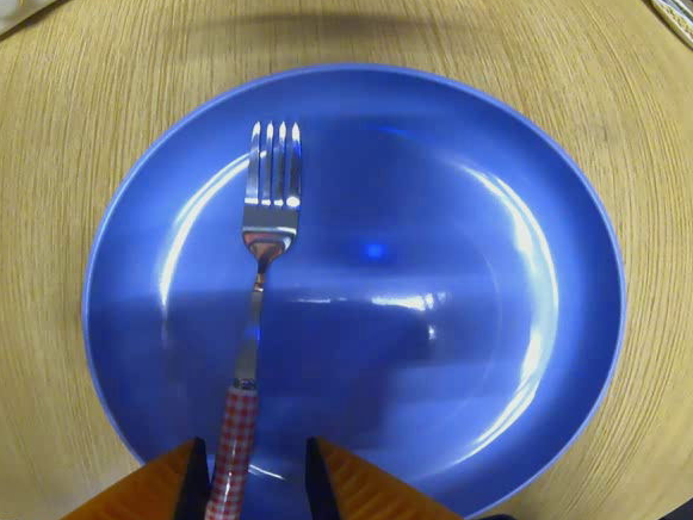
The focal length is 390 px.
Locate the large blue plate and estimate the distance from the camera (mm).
(459,202), 150 mm
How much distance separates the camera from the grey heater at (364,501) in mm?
I can't tell, because I don't see any grey heater.
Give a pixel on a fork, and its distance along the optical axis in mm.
(263,237), 147 mm
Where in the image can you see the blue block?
I can't answer that: there isn't a blue block in the photo.
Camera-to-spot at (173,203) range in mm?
~138 mm
